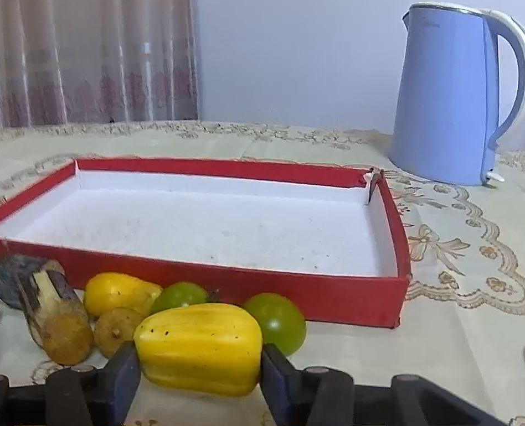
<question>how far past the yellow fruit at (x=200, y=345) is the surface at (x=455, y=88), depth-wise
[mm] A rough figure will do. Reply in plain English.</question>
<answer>The offset in depth of the surface at (x=455, y=88) relative to the yellow fruit at (x=200, y=345) is 340 millimetres.</answer>
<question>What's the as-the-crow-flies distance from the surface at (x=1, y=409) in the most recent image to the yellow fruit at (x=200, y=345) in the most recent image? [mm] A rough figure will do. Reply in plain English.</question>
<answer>The segment joining the surface at (x=1, y=409) in the most recent image and the yellow fruit at (x=200, y=345) in the most recent image has a length of 69 millimetres.</answer>
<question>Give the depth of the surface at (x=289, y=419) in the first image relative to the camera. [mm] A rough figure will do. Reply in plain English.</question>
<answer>The distance from the camera to the surface at (x=289, y=419) in the first image comes out to 90 millimetres.</answer>
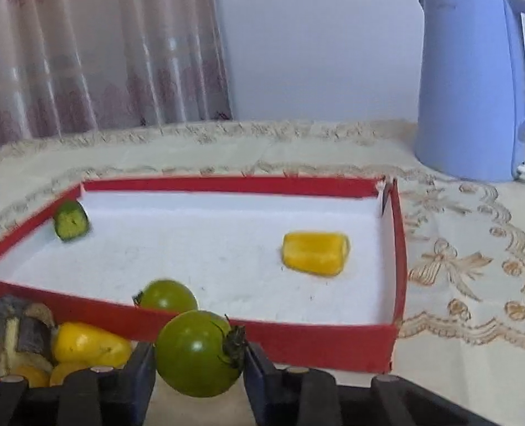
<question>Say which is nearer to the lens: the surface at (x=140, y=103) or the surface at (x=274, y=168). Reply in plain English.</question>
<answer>Of the surface at (x=140, y=103) and the surface at (x=274, y=168), the one in front from the camera's view is the surface at (x=274, y=168).</answer>
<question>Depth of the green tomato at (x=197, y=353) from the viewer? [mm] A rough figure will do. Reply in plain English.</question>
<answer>From the lens, the green tomato at (x=197, y=353) is about 125 millimetres away.</answer>
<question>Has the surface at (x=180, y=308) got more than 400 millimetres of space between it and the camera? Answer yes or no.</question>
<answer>No.</answer>
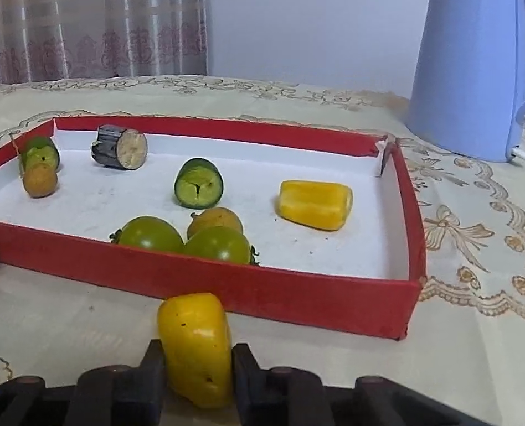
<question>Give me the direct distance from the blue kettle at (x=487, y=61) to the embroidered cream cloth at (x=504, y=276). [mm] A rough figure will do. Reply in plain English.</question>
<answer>The Euclidean distance from the blue kettle at (x=487, y=61) to the embroidered cream cloth at (x=504, y=276) measures 274 millimetres.</answer>
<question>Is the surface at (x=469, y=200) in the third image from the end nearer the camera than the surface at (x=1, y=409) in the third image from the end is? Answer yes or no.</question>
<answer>No.</answer>
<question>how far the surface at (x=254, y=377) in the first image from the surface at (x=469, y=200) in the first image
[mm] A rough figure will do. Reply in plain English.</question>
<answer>The estimated distance from the surface at (x=469, y=200) in the first image to the surface at (x=254, y=377) in the first image is 415 millimetres.</answer>
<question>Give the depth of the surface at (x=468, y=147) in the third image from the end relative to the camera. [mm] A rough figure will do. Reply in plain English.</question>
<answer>The estimated depth of the surface at (x=468, y=147) in the third image from the end from the camera is 483 millimetres.</answer>
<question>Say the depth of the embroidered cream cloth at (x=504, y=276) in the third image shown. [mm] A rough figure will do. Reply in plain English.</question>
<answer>The distance from the camera to the embroidered cream cloth at (x=504, y=276) in the third image shown comes out to 237 millimetres.</answer>
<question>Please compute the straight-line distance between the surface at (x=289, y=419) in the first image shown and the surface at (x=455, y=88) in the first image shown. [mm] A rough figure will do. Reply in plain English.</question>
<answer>The vector from the surface at (x=289, y=419) in the first image shown to the surface at (x=455, y=88) in the first image shown has a length of 489 millimetres.</answer>
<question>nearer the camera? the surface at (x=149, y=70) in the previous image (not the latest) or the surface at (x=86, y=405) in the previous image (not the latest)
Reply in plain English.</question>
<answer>Of the surface at (x=149, y=70) in the previous image (not the latest) and the surface at (x=86, y=405) in the previous image (not the latest), the one in front from the camera's view is the surface at (x=86, y=405) in the previous image (not the latest).</answer>
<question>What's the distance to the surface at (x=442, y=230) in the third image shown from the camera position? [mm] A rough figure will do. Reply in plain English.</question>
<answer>The surface at (x=442, y=230) in the third image shown sits 277 millimetres from the camera.</answer>
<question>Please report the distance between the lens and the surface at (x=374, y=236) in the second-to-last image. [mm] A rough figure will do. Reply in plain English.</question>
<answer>Measured from the camera, the surface at (x=374, y=236) in the second-to-last image is 332 millimetres away.</answer>
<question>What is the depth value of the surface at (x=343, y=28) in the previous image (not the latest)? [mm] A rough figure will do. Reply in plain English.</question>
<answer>The range from the camera to the surface at (x=343, y=28) in the previous image (not the latest) is 1142 millimetres.</answer>
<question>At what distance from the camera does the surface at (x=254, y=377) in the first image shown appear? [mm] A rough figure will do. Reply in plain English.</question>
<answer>The z-distance from the camera to the surface at (x=254, y=377) in the first image shown is 123 millimetres.</answer>
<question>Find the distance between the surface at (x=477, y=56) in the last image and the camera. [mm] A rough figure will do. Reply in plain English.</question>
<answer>Relative to the camera, the surface at (x=477, y=56) in the last image sits at a depth of 393 millimetres.</answer>
